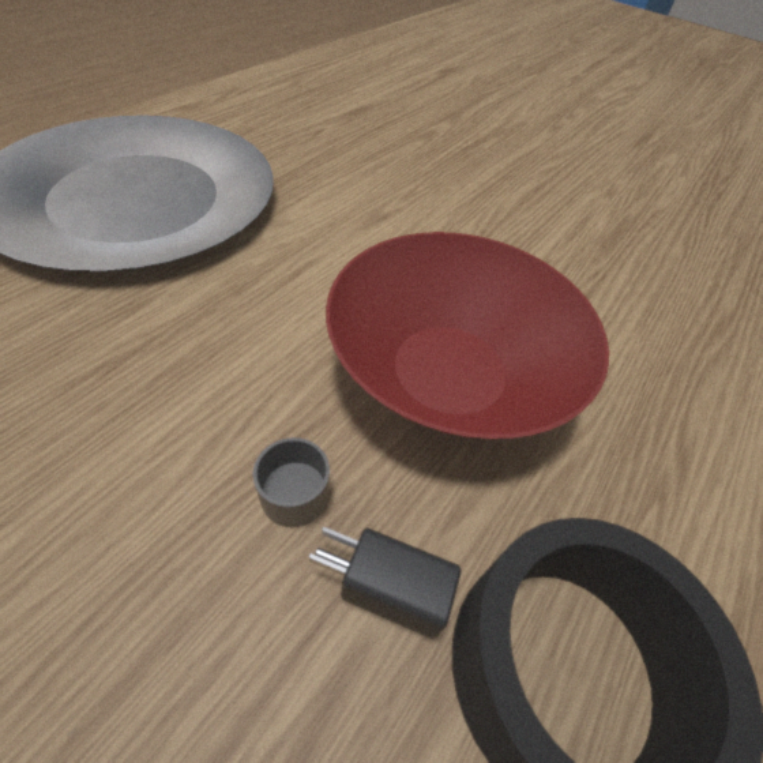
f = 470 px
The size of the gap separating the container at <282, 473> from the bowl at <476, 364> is 36 millimeters.
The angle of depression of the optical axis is 52 deg.
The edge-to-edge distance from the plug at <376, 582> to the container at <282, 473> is 12 millimeters.
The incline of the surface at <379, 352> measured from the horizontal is 44 deg.
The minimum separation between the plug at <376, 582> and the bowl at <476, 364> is 51 millimeters.
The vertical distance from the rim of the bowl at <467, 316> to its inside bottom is 45 millimeters.
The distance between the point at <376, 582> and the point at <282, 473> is 80 millimeters.
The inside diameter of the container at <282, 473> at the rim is 32 millimeters.
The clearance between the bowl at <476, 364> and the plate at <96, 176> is 112 millimeters.
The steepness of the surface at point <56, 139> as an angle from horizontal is 15 deg.
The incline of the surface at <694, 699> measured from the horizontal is 90 deg.
